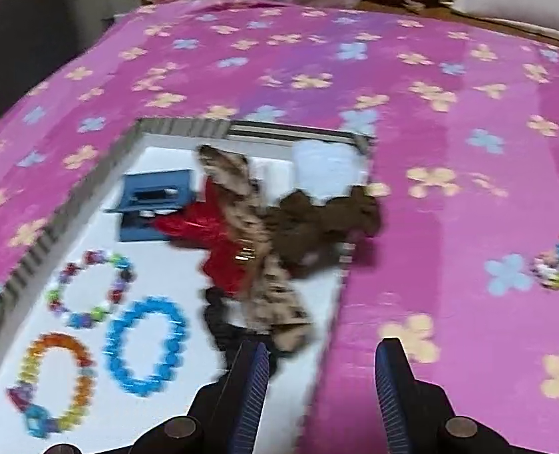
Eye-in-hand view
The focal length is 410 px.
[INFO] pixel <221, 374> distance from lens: 0.228 meters
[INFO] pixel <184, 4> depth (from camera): 0.732 meters
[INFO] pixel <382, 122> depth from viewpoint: 0.393 meters
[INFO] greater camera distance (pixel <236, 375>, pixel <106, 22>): pixel <106, 22>
